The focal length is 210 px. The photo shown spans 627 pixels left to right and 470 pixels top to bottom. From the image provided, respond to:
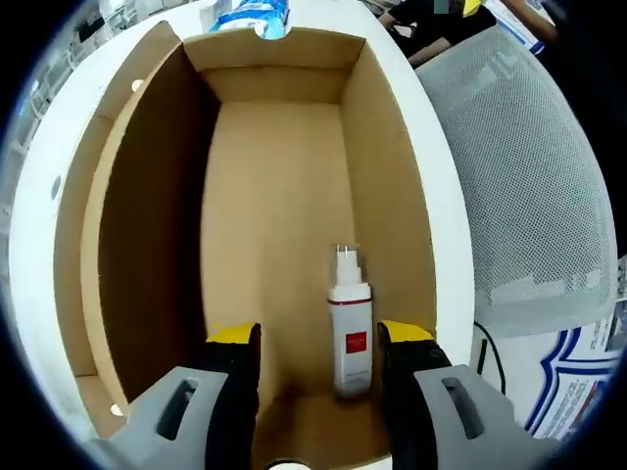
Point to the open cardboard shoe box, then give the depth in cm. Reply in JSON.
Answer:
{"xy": [392, 176], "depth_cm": 11.1}

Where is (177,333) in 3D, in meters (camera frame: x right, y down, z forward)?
(-0.098, 0.069, 0.104)

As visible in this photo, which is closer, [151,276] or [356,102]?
[151,276]

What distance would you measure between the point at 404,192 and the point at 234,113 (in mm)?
175

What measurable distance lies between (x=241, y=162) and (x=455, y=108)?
1.039 ft

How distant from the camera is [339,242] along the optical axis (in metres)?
0.17

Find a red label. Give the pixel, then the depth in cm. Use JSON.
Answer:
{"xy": [352, 338], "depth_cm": 12.6}

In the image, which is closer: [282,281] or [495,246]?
[282,281]

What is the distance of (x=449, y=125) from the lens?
245 mm

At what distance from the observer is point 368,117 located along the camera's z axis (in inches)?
5.13

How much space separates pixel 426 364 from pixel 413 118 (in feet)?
0.87

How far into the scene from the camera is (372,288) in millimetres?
139

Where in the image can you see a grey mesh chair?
[529, 196]

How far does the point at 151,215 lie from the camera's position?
0.311 ft

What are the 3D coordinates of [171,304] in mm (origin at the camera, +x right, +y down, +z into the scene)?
(-100, 48, 107)

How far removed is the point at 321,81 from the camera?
159 millimetres

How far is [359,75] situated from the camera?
0.440 feet

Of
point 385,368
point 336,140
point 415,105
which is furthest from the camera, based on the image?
point 415,105

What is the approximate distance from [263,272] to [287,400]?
0.11 metres

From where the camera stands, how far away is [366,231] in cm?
14.9
